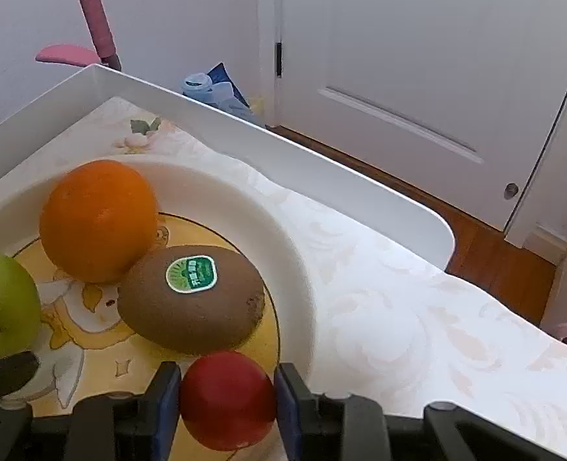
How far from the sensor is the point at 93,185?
211mm

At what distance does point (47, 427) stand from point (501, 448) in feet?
0.286

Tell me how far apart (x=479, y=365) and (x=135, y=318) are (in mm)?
165

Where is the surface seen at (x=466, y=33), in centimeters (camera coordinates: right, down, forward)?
(41.6, -44.1, 96.8)

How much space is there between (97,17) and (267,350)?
0.388 meters

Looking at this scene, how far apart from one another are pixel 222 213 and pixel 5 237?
0.122 meters

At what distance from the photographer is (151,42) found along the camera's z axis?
0.975 meters

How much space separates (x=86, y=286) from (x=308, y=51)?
1162mm

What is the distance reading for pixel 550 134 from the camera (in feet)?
3.265

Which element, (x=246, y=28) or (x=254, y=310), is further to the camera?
(x=246, y=28)

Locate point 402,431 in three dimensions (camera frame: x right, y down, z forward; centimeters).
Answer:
(2.5, 4.0, 9.1)

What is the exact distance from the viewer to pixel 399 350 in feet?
0.731

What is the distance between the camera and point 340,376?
214 mm

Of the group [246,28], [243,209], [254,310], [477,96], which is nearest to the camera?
[254,310]

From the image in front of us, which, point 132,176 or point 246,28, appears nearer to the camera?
point 132,176

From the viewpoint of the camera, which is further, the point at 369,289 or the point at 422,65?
the point at 422,65

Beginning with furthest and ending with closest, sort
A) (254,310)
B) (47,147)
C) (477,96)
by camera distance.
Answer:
(477,96) > (47,147) > (254,310)

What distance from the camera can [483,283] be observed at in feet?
3.892

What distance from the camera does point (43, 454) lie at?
7.9 cm

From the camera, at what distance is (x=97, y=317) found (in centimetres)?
22.3

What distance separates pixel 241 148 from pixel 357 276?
0.102 metres

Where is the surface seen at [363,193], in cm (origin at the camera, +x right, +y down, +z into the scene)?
(4.2, -2.0, 25.2)

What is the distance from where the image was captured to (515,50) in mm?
920
